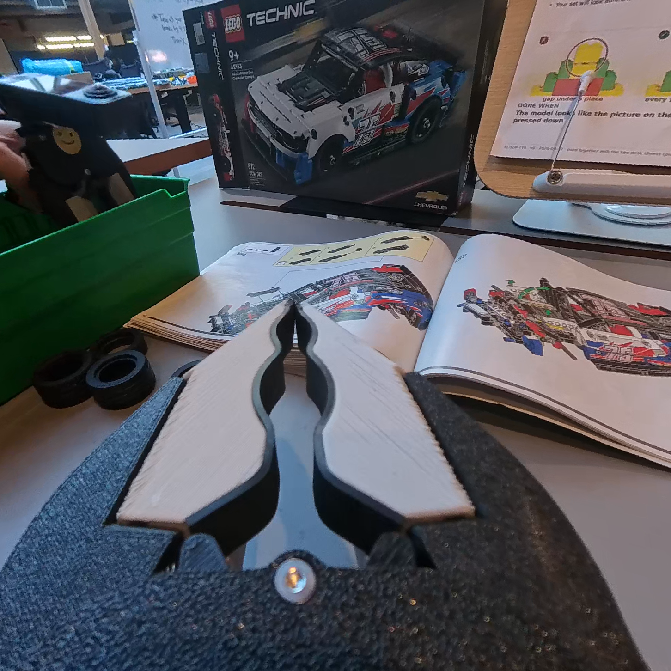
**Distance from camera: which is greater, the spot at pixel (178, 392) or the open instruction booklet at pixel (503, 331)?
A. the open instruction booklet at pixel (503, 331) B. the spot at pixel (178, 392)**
A

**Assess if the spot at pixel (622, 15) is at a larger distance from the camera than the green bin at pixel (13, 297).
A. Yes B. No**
A

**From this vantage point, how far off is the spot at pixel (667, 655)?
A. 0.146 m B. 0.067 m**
A

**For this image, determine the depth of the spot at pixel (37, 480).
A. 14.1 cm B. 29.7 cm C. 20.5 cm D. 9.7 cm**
C

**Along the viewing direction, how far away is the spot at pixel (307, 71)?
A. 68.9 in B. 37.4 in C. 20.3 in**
C

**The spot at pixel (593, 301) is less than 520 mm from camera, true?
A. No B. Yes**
B

